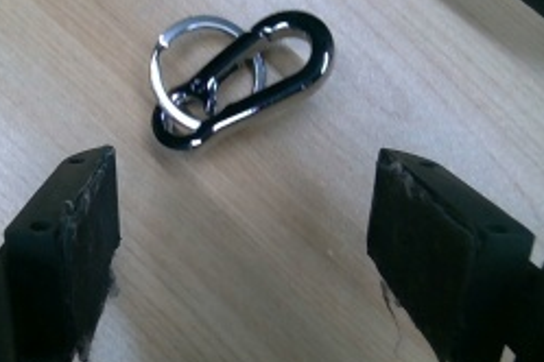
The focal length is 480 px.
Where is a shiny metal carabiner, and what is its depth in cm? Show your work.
Position in the image: (287, 25)
Edges: (151, 121), (329, 34)
Span in the image = sqrt((329 - 151)^2 + (121 - 34)^2) = 198 px
Actual span ≈ 4.8 cm
Depth = focal length * actual span / span in the image = 480 * 4.8 / 198 = 11.6 cm
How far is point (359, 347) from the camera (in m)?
0.12
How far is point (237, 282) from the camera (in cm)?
12.0
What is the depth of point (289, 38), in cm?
12.6
